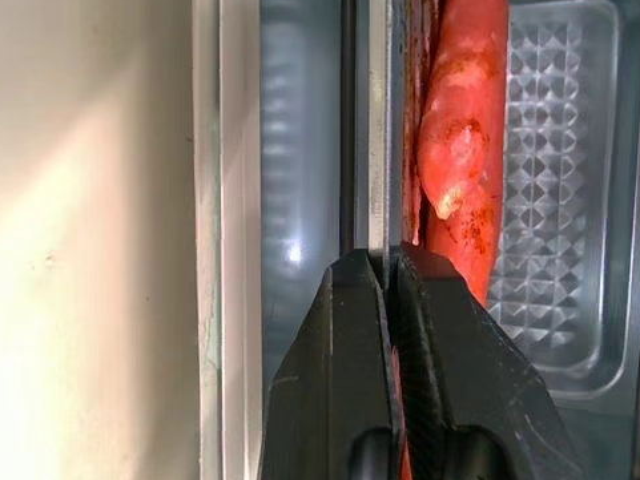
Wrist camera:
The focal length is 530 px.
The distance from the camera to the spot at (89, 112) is 155 millimeters.
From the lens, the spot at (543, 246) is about 308 millimeters away.
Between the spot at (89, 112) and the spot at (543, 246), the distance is 256 millimeters.
